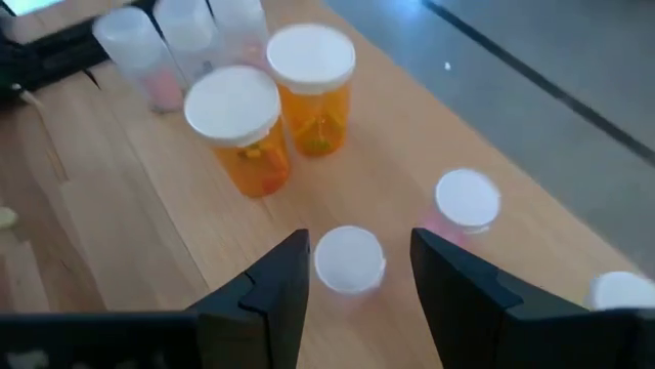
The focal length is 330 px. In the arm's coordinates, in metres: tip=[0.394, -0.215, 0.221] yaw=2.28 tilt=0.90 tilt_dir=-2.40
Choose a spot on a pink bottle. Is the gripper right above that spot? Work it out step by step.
Pink bottle: pixel (349, 259)
Going straight down, the gripper lands at: (363, 261)
Error right in the picture ≈ -0.005 m
Error up in the picture ≈ 0.000 m
Picture right, in the arm's axes = (cos(yaw), sin(yaw)) = (cos(2.28), sin(2.28)) = (-0.651, 0.759)
Picture up, in the arm's axes = (-sin(yaw), cos(yaw)) = (-0.759, -0.651)
Move = error right * picture right + error up * picture up = -0.005 * (-0.651, 0.759) + 0.000 * (-0.759, -0.651) = (0.003, -0.004) m
New position = tip + move = (0.394, -0.215) + (0.003, -0.004) = (0.397, -0.219) m
Length of the move = sqrt(0.003^2 + (-0.004)^2) = 0.005 m
Lined up (within 0.02 m)? 0.005 < 0.02, so yes
